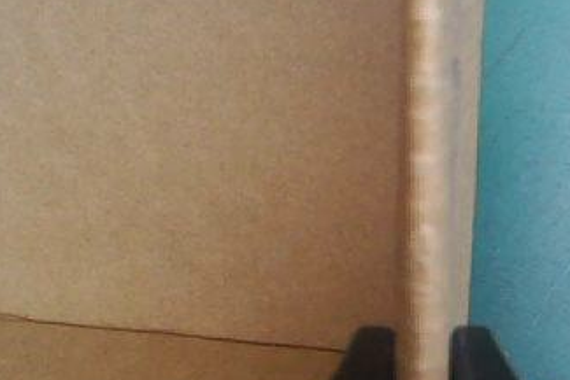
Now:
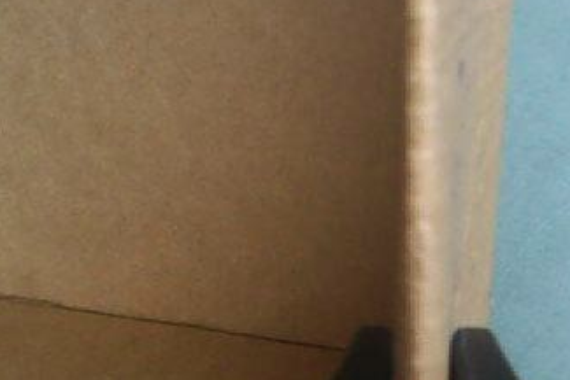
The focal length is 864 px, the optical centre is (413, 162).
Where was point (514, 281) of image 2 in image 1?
[560, 300]
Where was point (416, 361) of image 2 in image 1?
moved
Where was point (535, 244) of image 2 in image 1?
out of view
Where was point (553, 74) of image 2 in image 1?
out of view
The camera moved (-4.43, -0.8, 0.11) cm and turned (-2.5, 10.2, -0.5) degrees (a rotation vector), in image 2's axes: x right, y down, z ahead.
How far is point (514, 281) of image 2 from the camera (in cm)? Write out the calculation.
In image 1: (560, 300)
Lens distortion: small
Without the rotation = (560, 300) rotated by (2.5, -10.2, 0.5) degrees = (403, 260)
Parallax in x = 403 - 514 = -111 px
Pixels from centre = 403 - 413 = -10 px
Depth = (focal length · move right - pixels from centre · move ahead) / parallax = (864 · (-4.43) - (-10) · 0.11) / (-111) = (-3827.52 - (-1.1)) / (-111) = -3826.42 / (-111) = 34.5 cm
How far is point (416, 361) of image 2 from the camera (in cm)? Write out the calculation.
In image 1: it moved, so can't triangulate
Depth ≈ 9.5 cm
